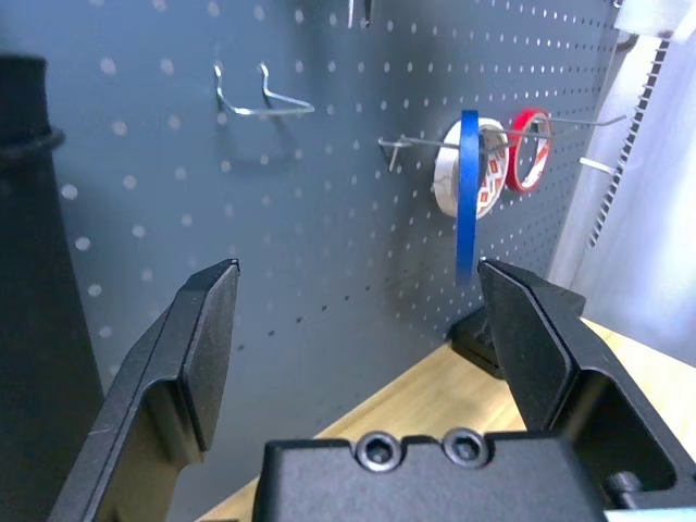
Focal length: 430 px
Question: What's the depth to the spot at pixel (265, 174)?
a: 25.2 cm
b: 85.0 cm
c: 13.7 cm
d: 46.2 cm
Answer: a

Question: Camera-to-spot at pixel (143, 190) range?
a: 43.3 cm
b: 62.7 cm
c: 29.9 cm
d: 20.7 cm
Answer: d

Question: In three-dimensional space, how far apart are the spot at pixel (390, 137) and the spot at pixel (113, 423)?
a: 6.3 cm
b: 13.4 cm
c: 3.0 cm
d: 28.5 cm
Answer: d

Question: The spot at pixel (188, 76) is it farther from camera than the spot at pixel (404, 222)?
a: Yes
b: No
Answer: b

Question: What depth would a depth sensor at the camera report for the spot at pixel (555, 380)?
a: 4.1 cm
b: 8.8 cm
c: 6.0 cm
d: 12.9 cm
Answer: b

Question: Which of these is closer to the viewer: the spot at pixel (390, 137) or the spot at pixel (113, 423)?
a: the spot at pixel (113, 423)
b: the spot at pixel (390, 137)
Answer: a

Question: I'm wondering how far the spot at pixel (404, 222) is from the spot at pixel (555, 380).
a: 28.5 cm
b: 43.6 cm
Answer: a

